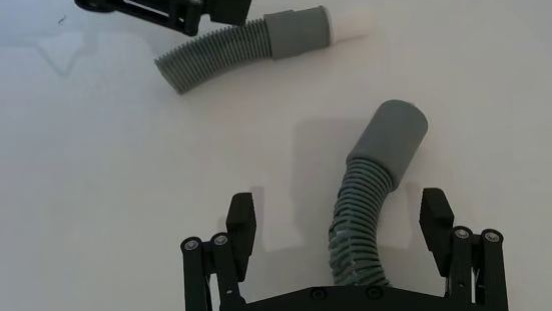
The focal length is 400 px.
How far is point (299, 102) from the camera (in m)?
0.237
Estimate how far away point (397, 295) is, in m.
0.114
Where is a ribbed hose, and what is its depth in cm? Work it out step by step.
Location: (214, 52)
Edge pixels: (163, 76), (268, 33)
Apparent size = sqrt((268 - 163)^2 + (76 - 33)^2) = 113 px
True size: about 6.8 cm
Distance = focal length * true size / apparent size = 400 * 6.8 / 113 = 24.1 cm
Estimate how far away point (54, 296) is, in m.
0.188
